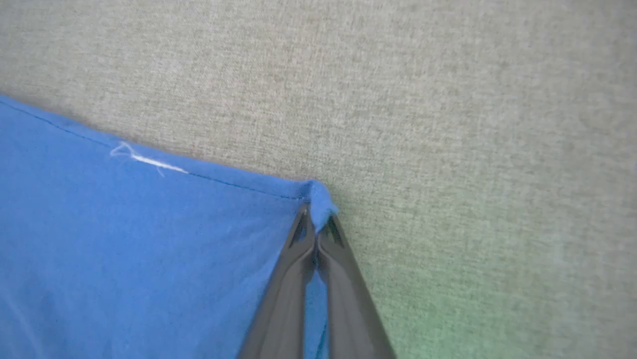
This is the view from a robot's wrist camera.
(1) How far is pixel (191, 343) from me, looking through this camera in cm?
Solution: 9.2 centimetres
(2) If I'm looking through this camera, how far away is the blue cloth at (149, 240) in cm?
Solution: 10.0 centimetres
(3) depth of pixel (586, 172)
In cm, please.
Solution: 8.7 centimetres
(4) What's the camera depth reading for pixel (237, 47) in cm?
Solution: 11.1 centimetres
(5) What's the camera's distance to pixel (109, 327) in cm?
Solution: 9.7 centimetres
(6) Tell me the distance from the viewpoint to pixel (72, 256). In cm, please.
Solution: 10.2 centimetres
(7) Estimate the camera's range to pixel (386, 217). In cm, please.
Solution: 9.3 centimetres
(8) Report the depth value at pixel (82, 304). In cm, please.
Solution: 9.9 centimetres
